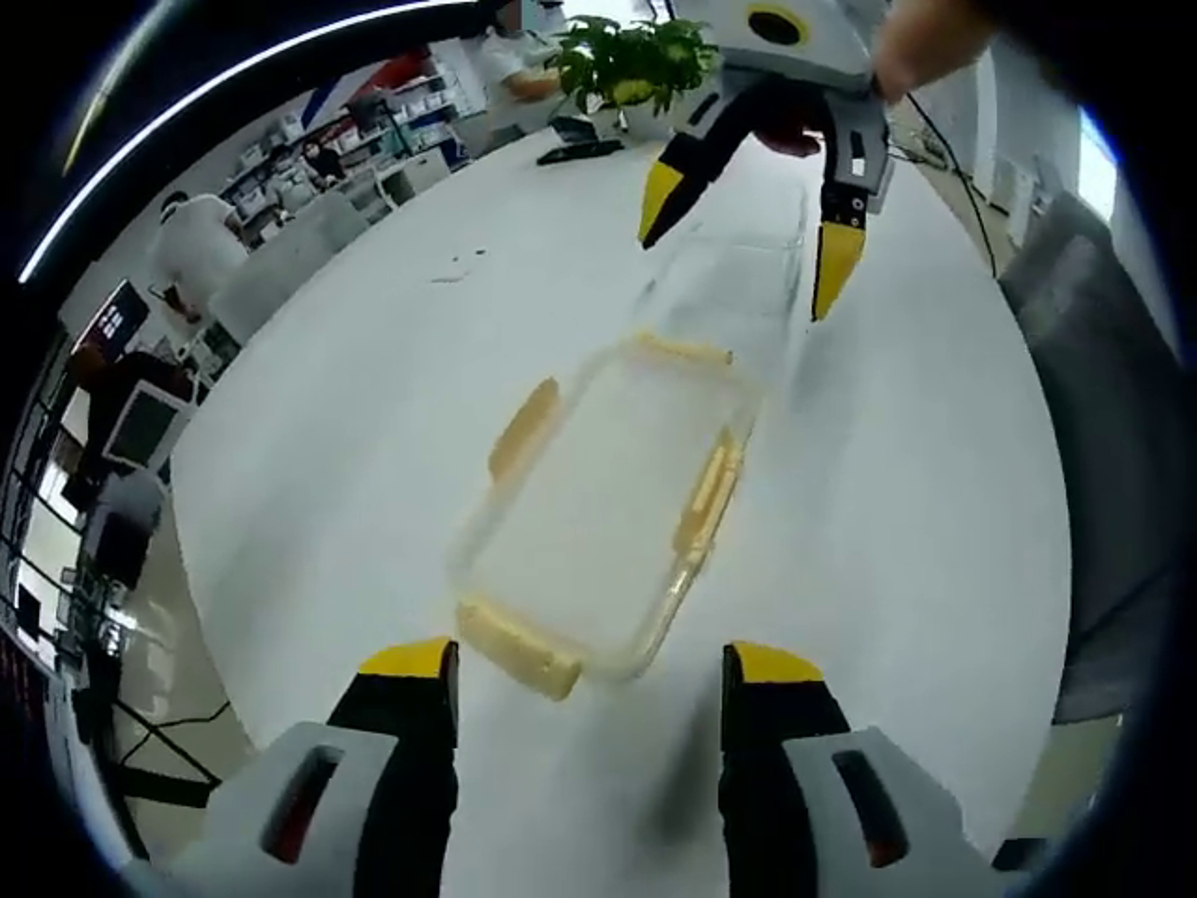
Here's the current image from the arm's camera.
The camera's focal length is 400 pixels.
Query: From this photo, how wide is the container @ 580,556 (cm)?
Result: 11
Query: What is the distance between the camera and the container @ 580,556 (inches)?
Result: 7
